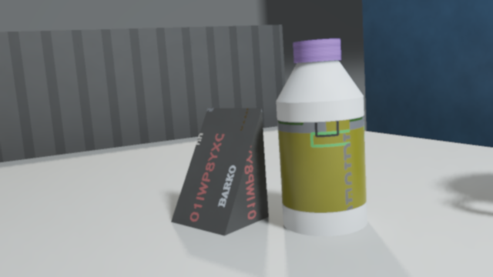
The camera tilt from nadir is 82 deg.
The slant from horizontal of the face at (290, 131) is 90 deg.
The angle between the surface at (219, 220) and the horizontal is 60 deg.
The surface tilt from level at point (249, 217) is 90 deg.
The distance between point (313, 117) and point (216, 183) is 8.8 cm.
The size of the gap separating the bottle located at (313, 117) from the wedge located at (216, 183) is 1.3 cm.
